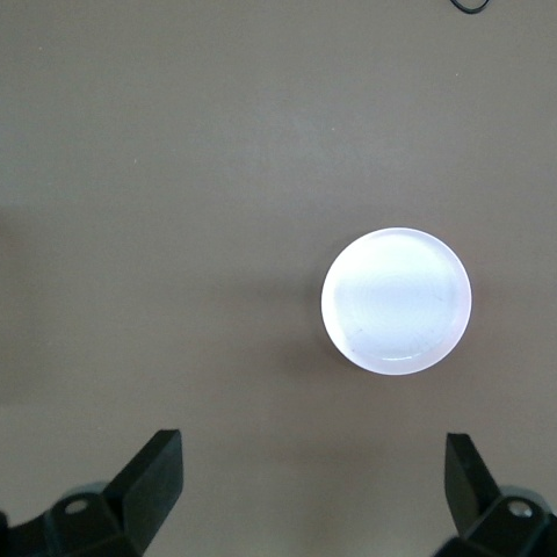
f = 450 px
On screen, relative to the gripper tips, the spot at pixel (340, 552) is lower.
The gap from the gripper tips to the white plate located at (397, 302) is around 41 cm.
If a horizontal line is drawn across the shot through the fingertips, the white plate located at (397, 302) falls above it.
